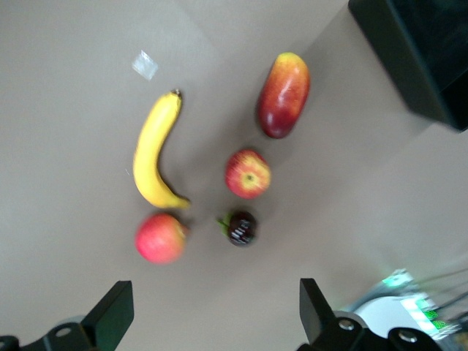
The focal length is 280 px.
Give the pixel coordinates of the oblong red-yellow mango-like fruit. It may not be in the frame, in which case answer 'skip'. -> <283, 95>
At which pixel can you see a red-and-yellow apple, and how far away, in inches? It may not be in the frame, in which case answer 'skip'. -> <247, 173>, 16.5 inches
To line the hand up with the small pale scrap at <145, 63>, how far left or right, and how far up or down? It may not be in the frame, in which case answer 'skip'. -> left 4.7 inches, then up 8.0 inches
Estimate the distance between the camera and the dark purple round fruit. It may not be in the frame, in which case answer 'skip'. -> about 18.4 inches
